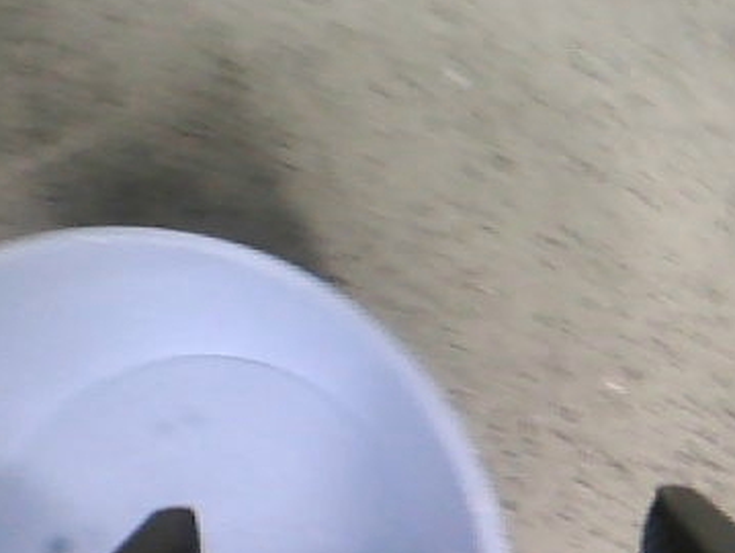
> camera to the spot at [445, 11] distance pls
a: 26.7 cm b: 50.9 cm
a
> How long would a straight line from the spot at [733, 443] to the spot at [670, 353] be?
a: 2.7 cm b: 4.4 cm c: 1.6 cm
a
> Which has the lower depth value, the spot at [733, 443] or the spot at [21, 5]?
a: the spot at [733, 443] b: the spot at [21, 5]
a
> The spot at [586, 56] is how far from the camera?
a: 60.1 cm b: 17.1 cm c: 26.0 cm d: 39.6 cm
c
